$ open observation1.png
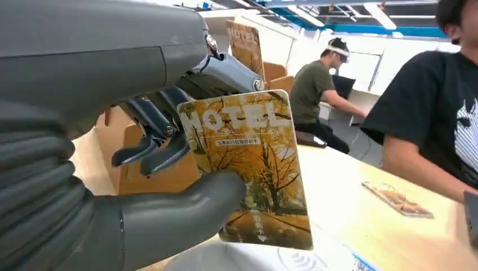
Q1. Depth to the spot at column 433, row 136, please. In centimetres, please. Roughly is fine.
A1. 57 centimetres

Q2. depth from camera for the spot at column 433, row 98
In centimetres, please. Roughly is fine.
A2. 56 centimetres

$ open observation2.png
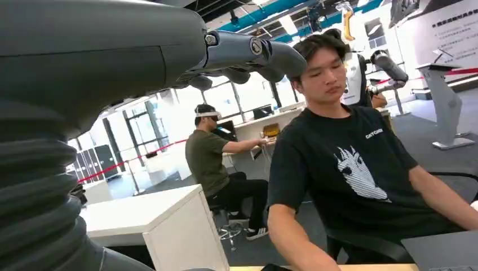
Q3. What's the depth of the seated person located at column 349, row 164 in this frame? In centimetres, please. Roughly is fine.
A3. 56 centimetres

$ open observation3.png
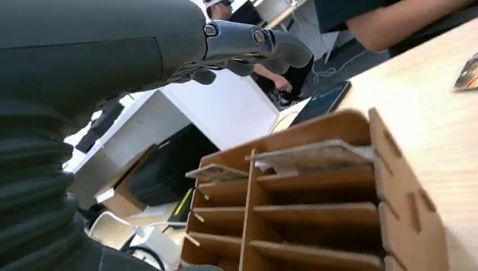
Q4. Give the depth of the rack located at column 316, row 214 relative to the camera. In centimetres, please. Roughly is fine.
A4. 15 centimetres

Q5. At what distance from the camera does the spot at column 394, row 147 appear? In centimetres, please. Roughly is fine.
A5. 15 centimetres

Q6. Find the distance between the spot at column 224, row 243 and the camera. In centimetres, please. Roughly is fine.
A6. 20 centimetres

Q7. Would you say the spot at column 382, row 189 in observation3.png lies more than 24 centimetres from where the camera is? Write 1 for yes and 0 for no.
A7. 0

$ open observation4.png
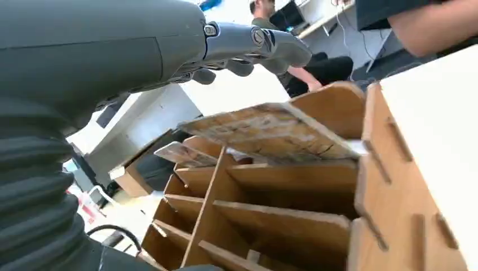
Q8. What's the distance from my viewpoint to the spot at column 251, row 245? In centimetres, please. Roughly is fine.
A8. 16 centimetres

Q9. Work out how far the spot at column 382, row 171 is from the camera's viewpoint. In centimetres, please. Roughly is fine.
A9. 9 centimetres

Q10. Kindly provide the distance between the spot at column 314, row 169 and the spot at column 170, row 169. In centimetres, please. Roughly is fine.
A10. 45 centimetres

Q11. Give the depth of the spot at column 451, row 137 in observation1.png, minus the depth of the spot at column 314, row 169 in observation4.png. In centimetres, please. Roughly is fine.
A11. 43 centimetres

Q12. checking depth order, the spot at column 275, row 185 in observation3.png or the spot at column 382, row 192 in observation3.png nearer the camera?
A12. the spot at column 382, row 192 in observation3.png

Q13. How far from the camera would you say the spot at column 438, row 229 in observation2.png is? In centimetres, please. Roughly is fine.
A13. 53 centimetres

